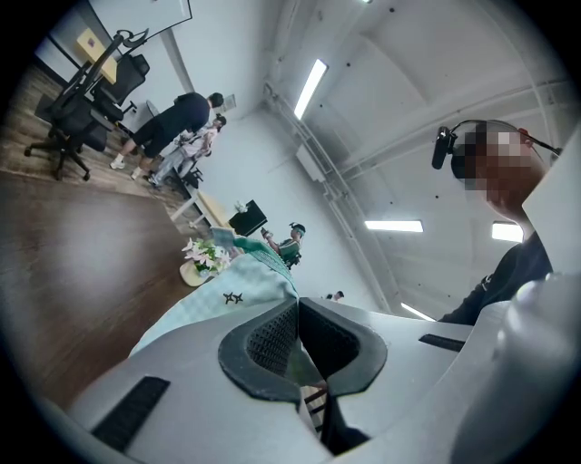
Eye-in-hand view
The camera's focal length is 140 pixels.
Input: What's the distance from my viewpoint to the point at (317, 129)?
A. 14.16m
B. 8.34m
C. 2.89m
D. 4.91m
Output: C. 2.89m
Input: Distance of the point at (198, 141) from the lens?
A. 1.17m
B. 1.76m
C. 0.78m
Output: B. 1.76m
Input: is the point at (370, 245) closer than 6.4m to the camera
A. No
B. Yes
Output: B. Yes
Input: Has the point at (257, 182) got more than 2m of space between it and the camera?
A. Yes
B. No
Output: A. Yes
